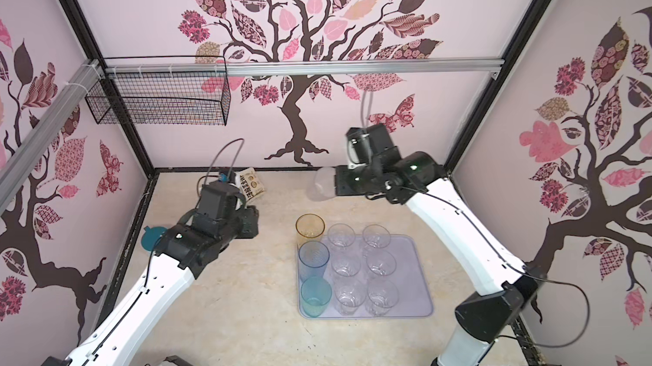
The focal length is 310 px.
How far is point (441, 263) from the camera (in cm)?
98.7
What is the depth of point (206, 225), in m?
0.543
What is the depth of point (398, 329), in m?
0.853
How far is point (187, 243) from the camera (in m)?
0.499
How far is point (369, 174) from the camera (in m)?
0.595
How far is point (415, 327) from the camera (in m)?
0.855
